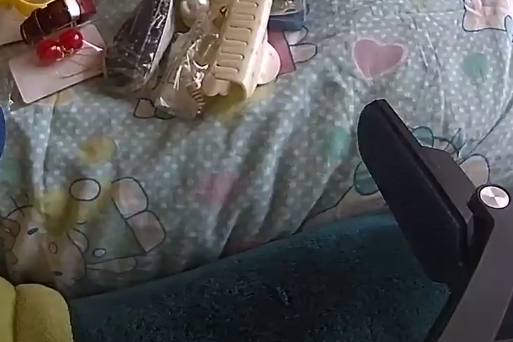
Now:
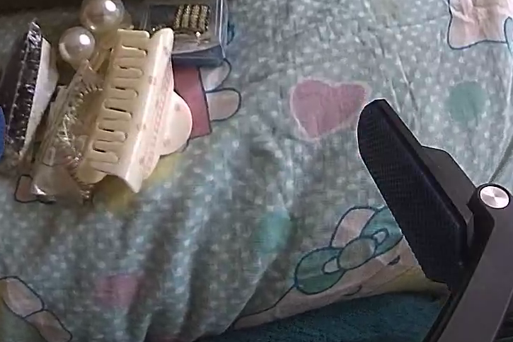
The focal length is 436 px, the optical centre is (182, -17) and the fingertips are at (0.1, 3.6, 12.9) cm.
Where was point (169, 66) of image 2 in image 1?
[267, 22]
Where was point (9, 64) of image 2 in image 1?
[141, 11]
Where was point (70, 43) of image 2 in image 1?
[190, 2]
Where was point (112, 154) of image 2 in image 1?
[233, 68]
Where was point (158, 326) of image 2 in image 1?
[241, 226]
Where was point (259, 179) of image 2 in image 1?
[329, 102]
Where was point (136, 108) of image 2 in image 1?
[250, 39]
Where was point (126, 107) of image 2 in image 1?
[242, 39]
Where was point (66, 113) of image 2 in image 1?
[189, 47]
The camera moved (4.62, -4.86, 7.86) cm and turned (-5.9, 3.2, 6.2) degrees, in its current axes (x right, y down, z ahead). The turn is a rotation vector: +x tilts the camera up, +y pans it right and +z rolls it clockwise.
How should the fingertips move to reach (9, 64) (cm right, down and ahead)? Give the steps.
In image 1: (141, 11)
Lens distortion: too large to triangulate
Depth ≈ 20.9 cm
Right of the camera ≈ -8.9 cm
Down from the camera ≈ 4.1 cm
Offset = (right, down, depth) − fingertips = (-8.9, 4.1, 20.9) − (0.1, 3.6, 12.9) = (-9.0, 0.5, 8.0) cm
Between the fingers? no
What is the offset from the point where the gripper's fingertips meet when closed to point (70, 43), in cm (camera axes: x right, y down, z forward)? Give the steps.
In image 1: (190, 2)
Lens distortion: small
With the camera's turn undone = (190, 2) rotated by (5.9, -3.2, -6.2) degrees = (165, -43)
Shift in x = 165 − 70 = 95 px
Pixels from centre = 165 − 182 = -17 px
Depth = (focal length × move right − pixels from centre × move ahead) ÷ shift = (436 × 4.62 − (-17) × 7.86) ÷ 95 = (2014.32 − (-133.62)) ÷ 95 = 2147.94 ÷ 95 = 22.6 cm
Right of the camera ≈ -6.0 cm
Down from the camera ≈ 3.2 cm
Offset = (right, down, depth) − fingertips = (-6.0, 3.2, 22.6) − (0.1, 3.6, 12.9) = (-6.1, -0.4, 9.7) cm
Between the fingers? no
